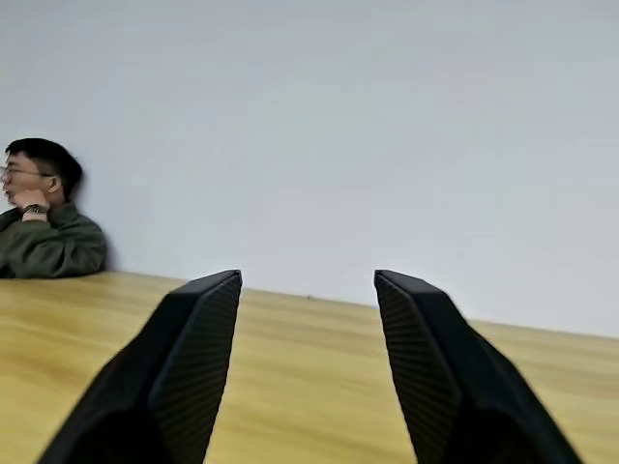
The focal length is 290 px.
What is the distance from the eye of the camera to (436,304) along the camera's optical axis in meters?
0.071

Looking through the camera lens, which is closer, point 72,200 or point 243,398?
point 243,398

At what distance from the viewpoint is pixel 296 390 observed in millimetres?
363

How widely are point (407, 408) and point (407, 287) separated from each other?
0.101 ft

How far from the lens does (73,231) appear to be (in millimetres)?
893

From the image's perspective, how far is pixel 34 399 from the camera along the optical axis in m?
0.295

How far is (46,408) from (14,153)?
0.981 metres

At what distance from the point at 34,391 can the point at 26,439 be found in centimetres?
9.0

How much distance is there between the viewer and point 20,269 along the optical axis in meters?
0.772

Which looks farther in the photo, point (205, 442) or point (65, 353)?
point (65, 353)

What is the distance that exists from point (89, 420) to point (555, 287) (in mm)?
872

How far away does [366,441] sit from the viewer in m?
0.280

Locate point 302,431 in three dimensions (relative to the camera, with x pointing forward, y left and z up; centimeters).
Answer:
(28.7, 0.7, -17.6)

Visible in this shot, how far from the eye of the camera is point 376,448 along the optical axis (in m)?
0.272

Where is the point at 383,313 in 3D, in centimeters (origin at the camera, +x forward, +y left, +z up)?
(9.5, -2.4, -2.0)

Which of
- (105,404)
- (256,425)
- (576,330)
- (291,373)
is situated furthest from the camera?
(576,330)

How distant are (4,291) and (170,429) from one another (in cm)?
91.8

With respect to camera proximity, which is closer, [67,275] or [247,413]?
[247,413]

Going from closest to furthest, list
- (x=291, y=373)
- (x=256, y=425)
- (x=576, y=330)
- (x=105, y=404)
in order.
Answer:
(x=105, y=404) < (x=256, y=425) < (x=291, y=373) < (x=576, y=330)

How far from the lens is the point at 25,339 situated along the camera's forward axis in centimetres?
43.3

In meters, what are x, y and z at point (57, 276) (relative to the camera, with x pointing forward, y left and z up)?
(0.825, 0.709, -0.073)

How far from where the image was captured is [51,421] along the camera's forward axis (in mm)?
265

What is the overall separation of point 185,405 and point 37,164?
1.201 metres
